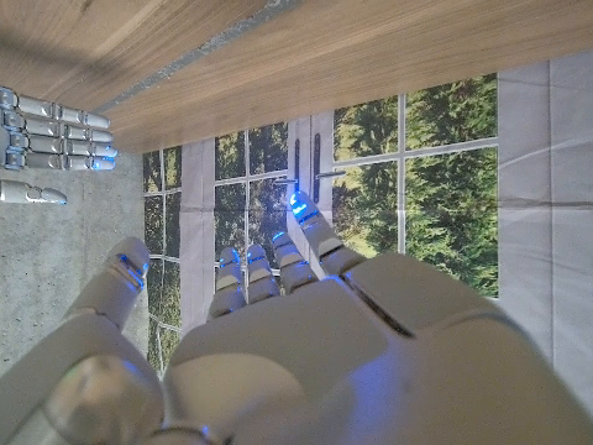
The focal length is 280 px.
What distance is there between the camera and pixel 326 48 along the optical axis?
34.9cm

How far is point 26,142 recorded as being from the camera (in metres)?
0.27

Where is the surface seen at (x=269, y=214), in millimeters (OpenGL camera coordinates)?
(-62, 16, -604)

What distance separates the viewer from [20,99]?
266mm

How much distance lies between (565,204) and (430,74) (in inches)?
8.48

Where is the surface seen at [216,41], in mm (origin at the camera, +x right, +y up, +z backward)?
(-97, 199, -324)

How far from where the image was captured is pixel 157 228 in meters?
0.85

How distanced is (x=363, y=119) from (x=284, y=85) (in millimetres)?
152

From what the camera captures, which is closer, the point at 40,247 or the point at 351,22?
the point at 351,22

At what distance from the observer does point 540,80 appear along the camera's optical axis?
400 mm

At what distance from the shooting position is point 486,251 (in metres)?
0.41

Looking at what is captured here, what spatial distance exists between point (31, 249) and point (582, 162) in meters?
1.08

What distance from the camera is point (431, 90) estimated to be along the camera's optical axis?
45.8cm

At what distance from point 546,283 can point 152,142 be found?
33.27 inches

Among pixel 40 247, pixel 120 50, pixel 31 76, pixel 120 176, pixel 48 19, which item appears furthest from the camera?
pixel 120 176

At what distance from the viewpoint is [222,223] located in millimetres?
682

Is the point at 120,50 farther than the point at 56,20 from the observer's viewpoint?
Yes

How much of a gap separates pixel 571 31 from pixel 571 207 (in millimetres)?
173

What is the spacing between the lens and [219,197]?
69.0cm

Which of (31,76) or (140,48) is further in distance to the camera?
(31,76)

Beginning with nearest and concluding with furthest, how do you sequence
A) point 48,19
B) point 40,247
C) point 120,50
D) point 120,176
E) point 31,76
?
point 48,19 → point 120,50 → point 31,76 → point 40,247 → point 120,176

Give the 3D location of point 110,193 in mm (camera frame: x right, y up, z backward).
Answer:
(-602, 87, -812)

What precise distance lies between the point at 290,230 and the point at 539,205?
0.36 m
